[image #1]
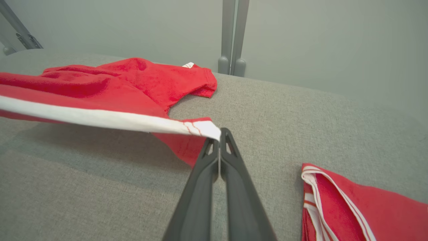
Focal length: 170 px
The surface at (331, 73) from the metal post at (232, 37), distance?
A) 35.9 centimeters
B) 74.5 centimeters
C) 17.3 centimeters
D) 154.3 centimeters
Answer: A
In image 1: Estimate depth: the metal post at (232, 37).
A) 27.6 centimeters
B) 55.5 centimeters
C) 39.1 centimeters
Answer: B
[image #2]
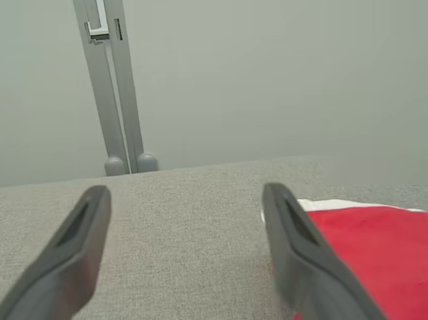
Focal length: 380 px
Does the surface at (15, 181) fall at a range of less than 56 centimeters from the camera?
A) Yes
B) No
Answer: B
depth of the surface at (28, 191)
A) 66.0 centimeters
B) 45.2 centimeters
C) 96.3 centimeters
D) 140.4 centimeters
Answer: B
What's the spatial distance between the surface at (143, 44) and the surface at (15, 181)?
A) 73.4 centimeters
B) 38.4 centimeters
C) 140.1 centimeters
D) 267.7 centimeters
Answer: B
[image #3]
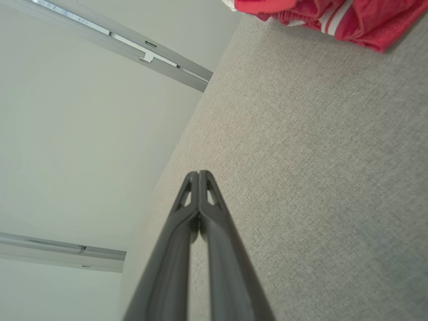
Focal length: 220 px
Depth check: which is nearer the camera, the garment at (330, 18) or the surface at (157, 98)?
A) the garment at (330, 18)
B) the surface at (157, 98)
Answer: A
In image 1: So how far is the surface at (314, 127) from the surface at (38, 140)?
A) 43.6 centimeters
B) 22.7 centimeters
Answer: A
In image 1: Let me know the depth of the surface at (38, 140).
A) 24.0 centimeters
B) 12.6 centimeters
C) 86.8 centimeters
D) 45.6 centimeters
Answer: A
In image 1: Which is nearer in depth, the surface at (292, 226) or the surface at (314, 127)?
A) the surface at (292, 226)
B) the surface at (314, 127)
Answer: A
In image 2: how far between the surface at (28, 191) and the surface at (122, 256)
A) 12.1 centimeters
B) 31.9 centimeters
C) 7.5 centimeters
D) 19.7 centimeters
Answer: D
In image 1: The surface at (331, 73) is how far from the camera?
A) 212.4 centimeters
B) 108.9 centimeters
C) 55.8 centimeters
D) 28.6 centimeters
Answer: C
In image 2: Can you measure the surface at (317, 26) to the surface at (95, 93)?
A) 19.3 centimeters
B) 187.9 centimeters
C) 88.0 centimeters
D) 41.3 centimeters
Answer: D
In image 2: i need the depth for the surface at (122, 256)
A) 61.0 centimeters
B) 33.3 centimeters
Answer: B
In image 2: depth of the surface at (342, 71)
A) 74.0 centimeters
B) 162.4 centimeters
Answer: A
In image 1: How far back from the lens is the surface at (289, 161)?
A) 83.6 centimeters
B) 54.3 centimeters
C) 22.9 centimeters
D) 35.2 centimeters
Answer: C
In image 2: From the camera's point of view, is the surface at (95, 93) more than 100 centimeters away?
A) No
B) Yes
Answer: A
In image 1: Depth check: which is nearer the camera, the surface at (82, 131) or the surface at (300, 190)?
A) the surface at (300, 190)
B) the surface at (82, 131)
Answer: A
